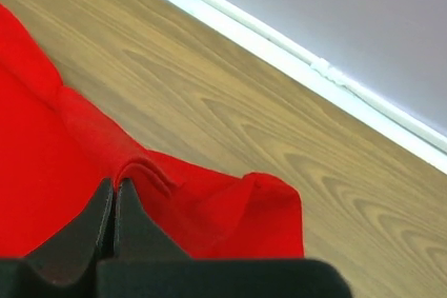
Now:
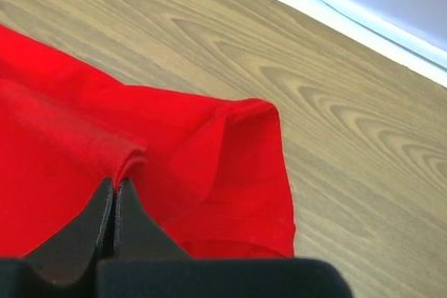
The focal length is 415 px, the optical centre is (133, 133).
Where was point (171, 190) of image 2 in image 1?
hidden
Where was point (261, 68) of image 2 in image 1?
[285, 155]
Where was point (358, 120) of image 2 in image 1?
[381, 217]
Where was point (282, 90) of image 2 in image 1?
[305, 178]
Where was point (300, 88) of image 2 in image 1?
[323, 179]
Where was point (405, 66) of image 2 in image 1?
[432, 166]
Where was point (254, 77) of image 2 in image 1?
[278, 163]
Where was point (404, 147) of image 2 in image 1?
[428, 250]
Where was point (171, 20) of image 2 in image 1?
[201, 100]
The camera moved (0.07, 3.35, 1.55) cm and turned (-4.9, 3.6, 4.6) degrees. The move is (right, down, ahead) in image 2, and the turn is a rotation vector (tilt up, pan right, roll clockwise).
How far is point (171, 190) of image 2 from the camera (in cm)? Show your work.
Match in image 1: hidden, so can't triangulate
Depth by eye ≈ 33.5 cm
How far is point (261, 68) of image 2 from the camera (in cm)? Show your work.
Match in image 1: (285, 155)
Lens distortion: small
With the camera's turn undone = (285, 155) rotated by (4.9, -3.6, -4.6) degrees = (256, 108)
Disparity in y = 108 − 68 = 40 px
Pixels from centre = 108 − 133 = -25 px
Depth = (focal length × move down − pixels from centre × move ahead) / disparity = (415 × 3.35 − (-25) × 1.55) / 40 = (1390.25 − (-38.75)) / 40 = 1429 / 40 = 35.7 cm
